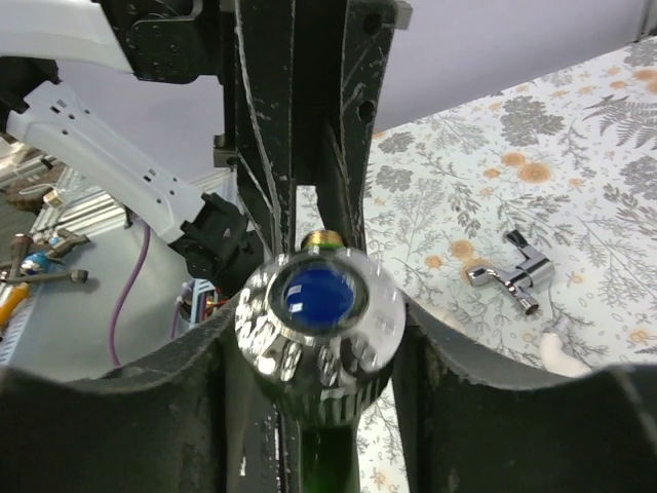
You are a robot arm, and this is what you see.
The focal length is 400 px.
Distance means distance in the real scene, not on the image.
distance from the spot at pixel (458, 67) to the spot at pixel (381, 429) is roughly 772 millimetres
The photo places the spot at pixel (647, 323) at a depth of 383 millimetres.
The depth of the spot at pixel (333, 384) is 95 millimetres.
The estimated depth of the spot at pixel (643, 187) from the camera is 479 millimetres.
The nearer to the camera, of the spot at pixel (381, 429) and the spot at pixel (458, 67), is the spot at pixel (381, 429).
